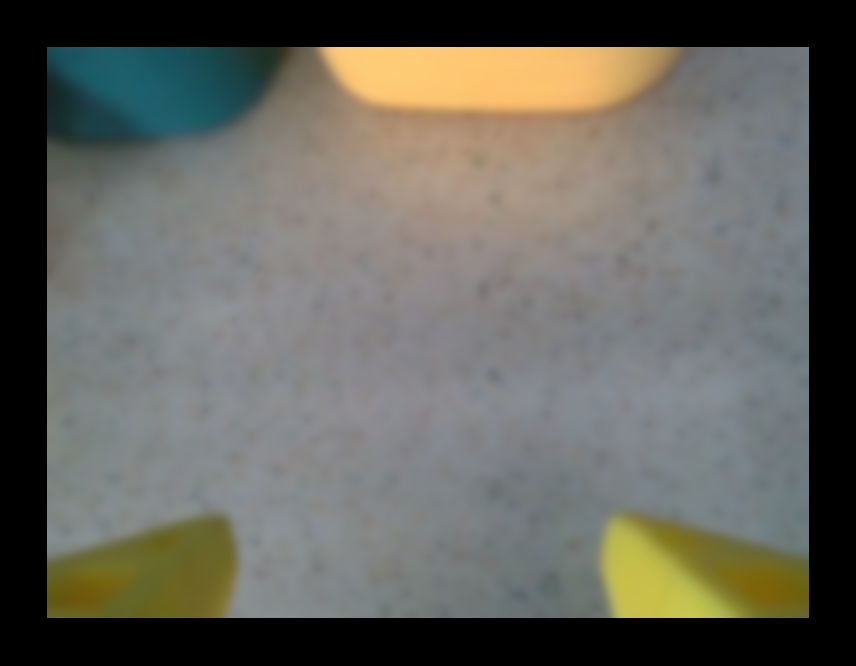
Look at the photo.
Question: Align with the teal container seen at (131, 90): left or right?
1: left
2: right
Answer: 1

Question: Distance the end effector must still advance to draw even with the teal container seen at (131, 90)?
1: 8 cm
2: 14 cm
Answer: 2

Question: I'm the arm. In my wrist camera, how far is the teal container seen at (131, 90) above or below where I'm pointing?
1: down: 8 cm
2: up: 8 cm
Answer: 2

